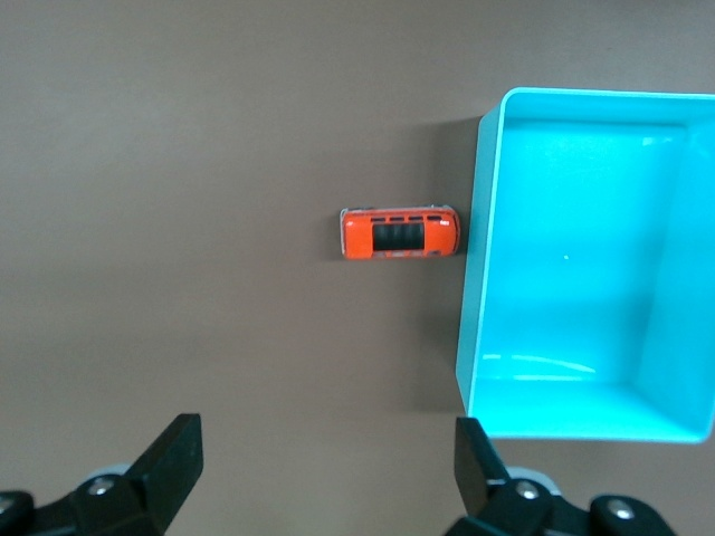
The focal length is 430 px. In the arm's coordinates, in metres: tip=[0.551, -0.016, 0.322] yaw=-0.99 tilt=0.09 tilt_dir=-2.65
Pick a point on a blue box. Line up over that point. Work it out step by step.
Blue box: at (587, 329)
Where the gripper would land: (349, 264)
Offset right in the image ≈ 0.275 m
Offset up in the image ≈ -0.081 m
Image right, in the arm's axes = (cos(yaw), sin(yaw)) = (cos(-0.99), sin(-0.99)) = (0.549, -0.836)
Image up, in the arm's axes = (-sin(yaw), cos(yaw)) = (0.836, 0.549)
Move = offset right * image right + offset up * image up = 0.275 * (0.549, -0.836) + (-0.081) * (0.836, 0.549) = (0.083, -0.274) m
New position = tip + move = (0.551, -0.016) + (0.083, -0.274) = (0.634, -0.290) m
Distance to move = sqrt(0.083^2 + (-0.274)^2) = 0.286 m
Lined up before the move (within 0.02 m)? 0.286 >= 0.02, so no
